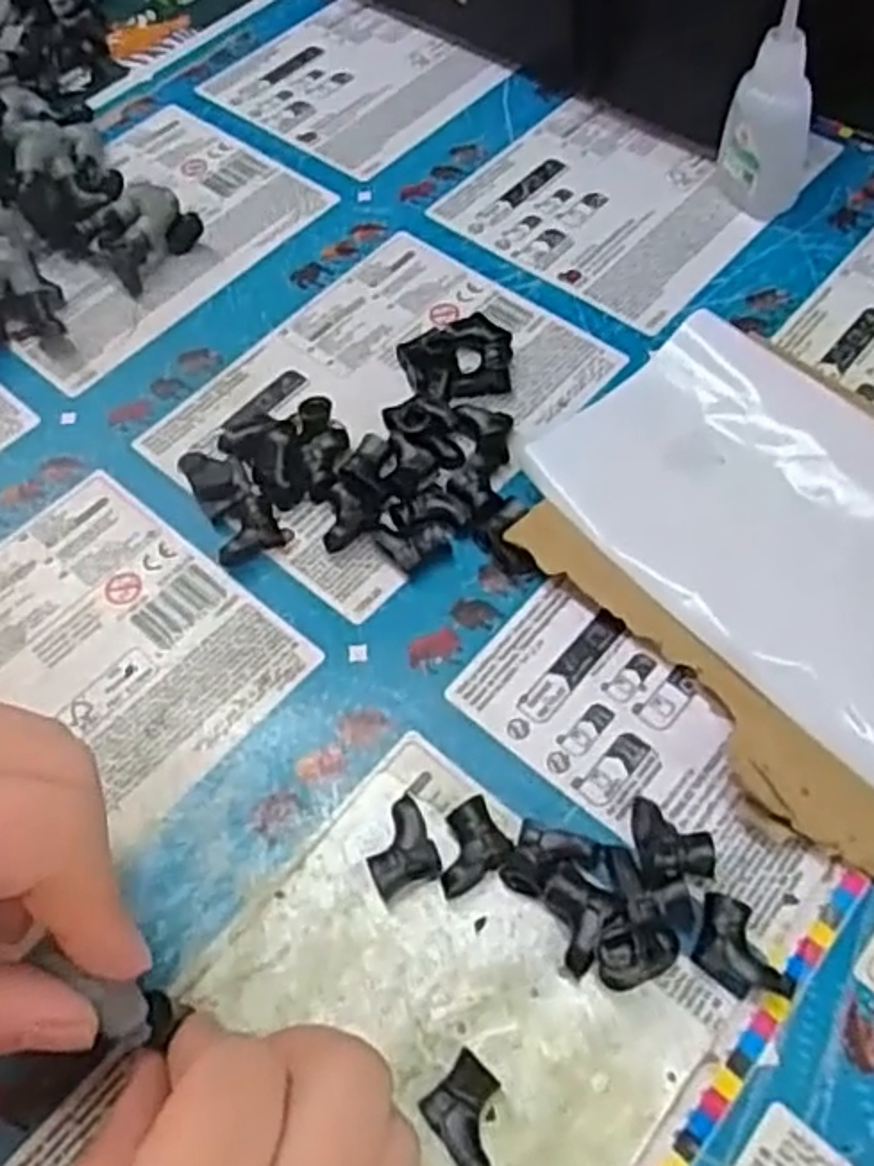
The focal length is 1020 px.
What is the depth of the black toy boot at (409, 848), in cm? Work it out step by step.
Edge pixels: (396, 800), (436, 880)
Real span ≈ 2.2 cm
Apparent span = √((436 − 396)² + (880 − 800)²) = 89 px
Distance from the camera = focal length × real span / apparent span = 1020 × 2.2 / 89 = 25.2 cm
